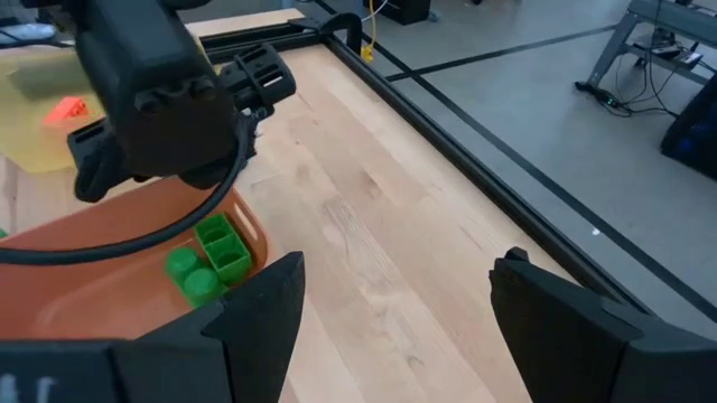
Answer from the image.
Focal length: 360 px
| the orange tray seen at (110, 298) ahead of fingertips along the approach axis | 179 mm. |
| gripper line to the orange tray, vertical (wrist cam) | Down: 140 mm. |
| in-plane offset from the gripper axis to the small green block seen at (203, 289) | Left: 139 mm and down: 115 mm. |
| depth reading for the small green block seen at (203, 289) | 296 mm. |
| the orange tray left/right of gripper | Left. |
